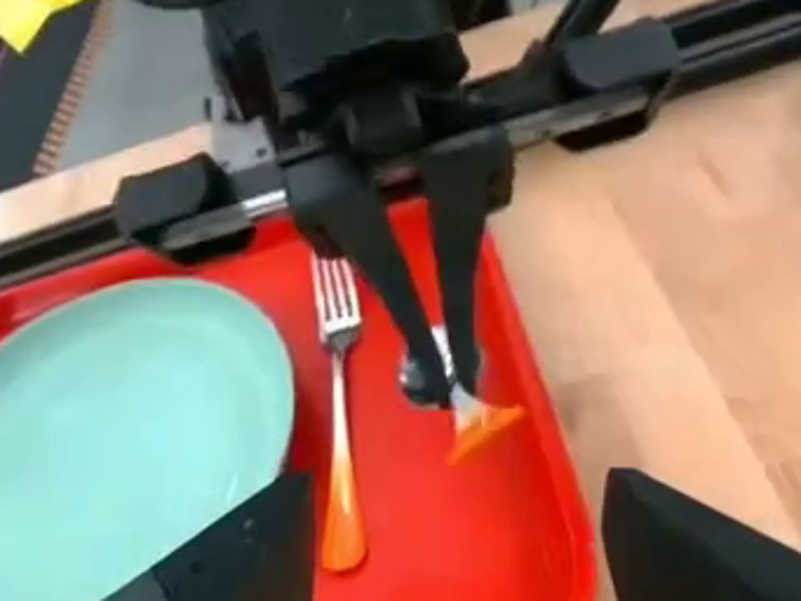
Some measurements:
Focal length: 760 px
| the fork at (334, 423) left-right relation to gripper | Left. |
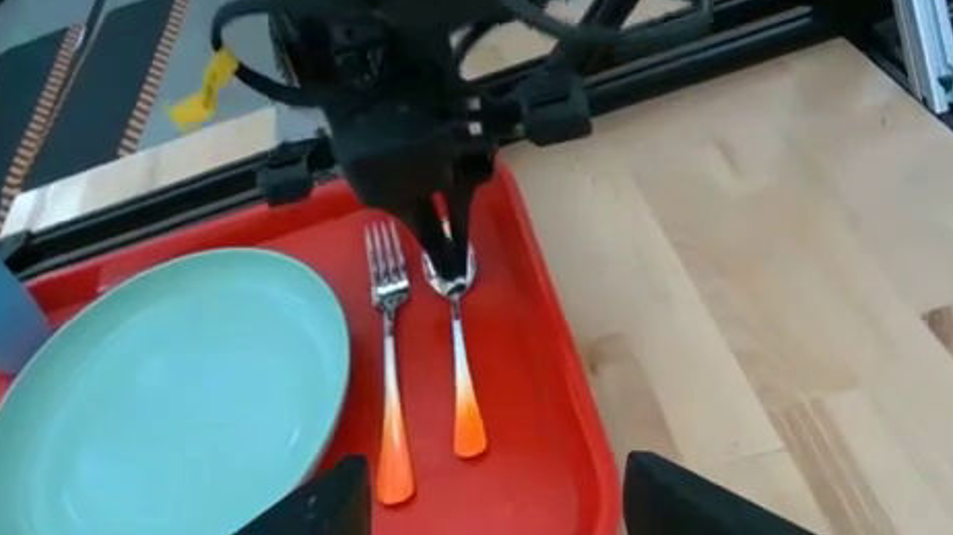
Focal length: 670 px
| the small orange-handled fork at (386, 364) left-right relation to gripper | Left. |
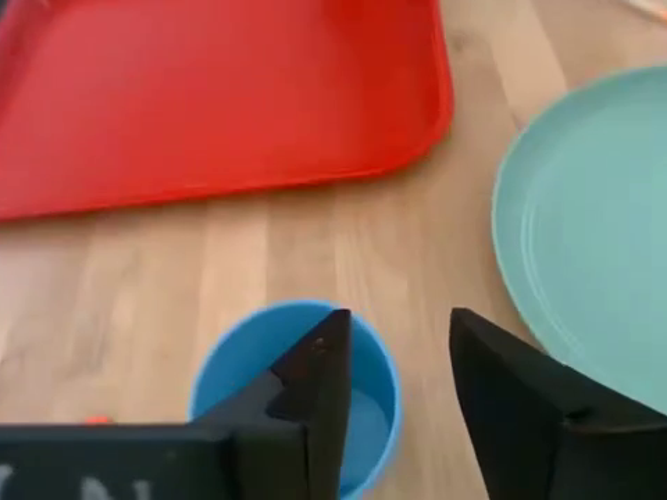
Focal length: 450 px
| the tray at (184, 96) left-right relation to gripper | Left. |
